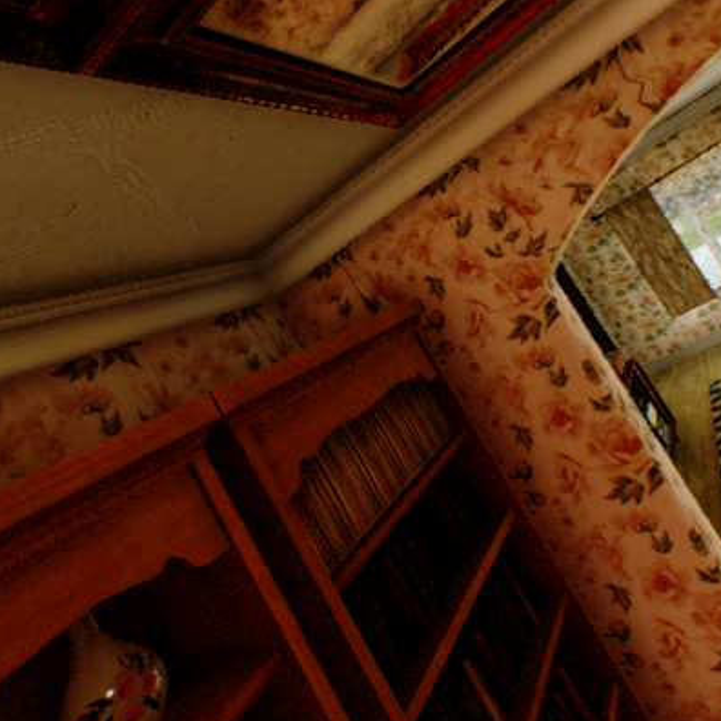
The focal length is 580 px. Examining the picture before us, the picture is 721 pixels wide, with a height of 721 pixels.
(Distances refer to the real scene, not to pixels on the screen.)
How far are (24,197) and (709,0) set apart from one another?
2.36 meters

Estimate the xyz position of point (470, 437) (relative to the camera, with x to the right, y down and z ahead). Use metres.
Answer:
(0.51, 0.33, 2.71)

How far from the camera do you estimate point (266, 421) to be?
1802mm

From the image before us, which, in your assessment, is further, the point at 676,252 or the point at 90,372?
the point at 676,252

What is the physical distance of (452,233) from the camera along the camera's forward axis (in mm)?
2647

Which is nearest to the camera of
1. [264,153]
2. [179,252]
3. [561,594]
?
[264,153]

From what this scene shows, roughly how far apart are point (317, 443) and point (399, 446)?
1.74 feet

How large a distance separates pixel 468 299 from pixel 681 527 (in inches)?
51.9

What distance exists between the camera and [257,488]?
5.52 ft

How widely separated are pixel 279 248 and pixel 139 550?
75.3 inches

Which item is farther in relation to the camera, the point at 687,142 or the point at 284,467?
the point at 687,142

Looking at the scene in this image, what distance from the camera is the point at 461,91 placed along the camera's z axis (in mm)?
2315

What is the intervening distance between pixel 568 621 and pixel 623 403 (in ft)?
3.26

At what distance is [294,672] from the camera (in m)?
1.55

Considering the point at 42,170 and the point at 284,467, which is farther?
the point at 284,467

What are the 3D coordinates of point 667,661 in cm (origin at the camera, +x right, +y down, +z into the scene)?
(137, 131, 275)

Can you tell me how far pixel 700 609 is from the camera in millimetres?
2606

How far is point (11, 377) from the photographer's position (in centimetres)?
205

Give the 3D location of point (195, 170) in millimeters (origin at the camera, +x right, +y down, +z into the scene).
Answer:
(-521, -614, 1810)

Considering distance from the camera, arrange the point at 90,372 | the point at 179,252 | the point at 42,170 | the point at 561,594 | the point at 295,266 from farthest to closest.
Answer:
the point at 295,266 → the point at 561,594 → the point at 179,252 → the point at 90,372 → the point at 42,170

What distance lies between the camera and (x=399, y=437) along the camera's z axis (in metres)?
2.39

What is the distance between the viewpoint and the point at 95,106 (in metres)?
1.27

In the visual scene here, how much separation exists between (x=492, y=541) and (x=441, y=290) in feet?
3.64
